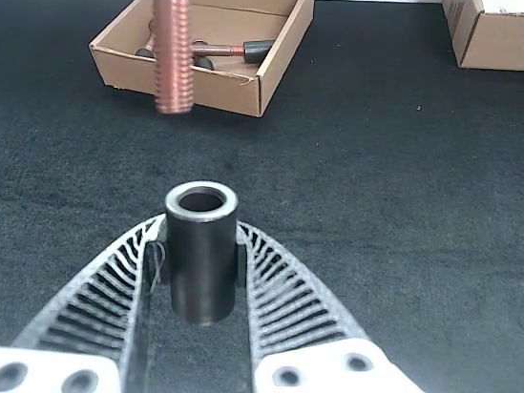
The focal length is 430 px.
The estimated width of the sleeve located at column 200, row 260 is 2.0 cm.
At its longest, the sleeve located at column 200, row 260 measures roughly 4.2 cm.
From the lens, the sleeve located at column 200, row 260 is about 11.6 cm away.
